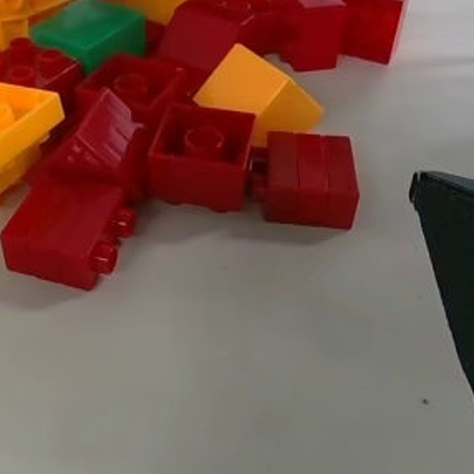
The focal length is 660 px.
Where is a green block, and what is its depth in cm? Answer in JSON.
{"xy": [93, 30], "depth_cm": 23.9}
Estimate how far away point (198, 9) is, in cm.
24.3
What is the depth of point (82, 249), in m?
0.17
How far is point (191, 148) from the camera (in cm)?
19.6
